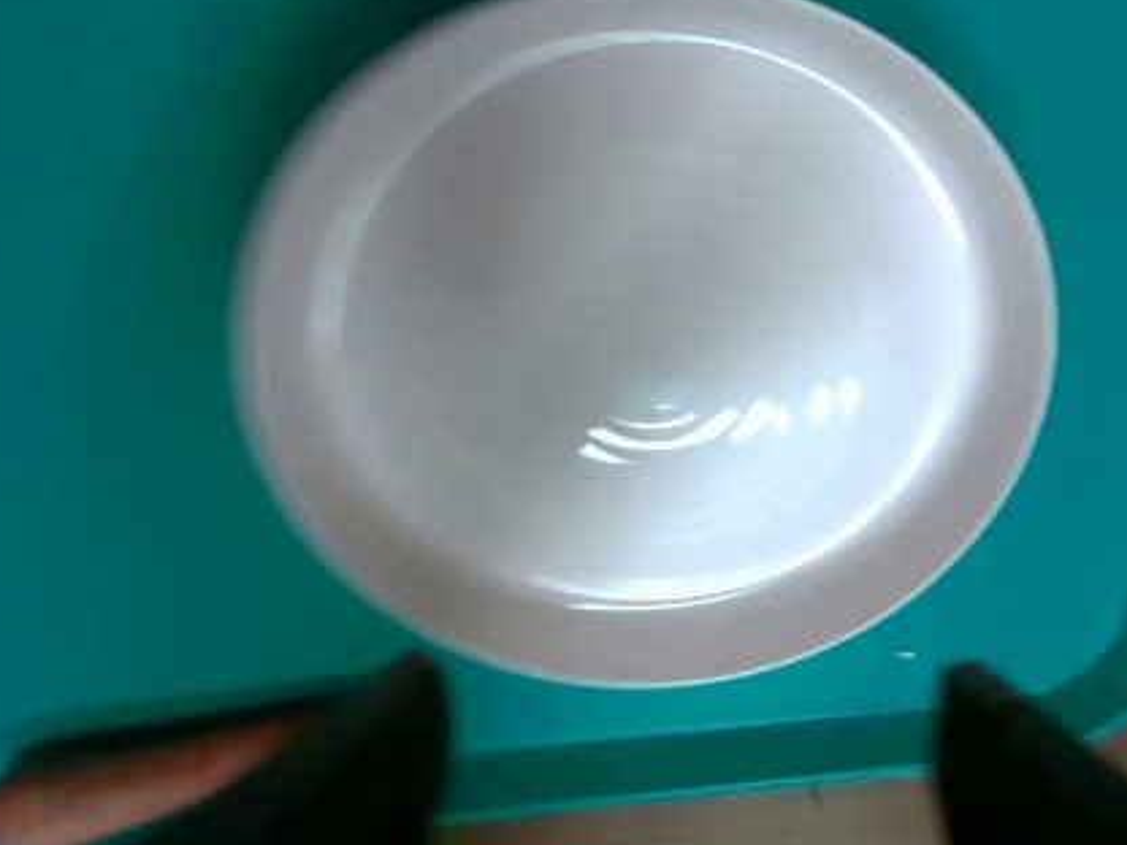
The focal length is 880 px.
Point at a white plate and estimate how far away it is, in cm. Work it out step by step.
Location: (648, 299)
Opposite edges: (239, 329), (1055, 329)
Size in pixels = 1055 - 239 = 816 px
True size ≈ 19.6 cm
Depth = focal length * true size / size in pixels = 880 * 19.6 / 816 = 21.1 cm
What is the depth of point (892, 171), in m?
0.198
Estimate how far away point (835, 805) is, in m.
0.327
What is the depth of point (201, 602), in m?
0.255
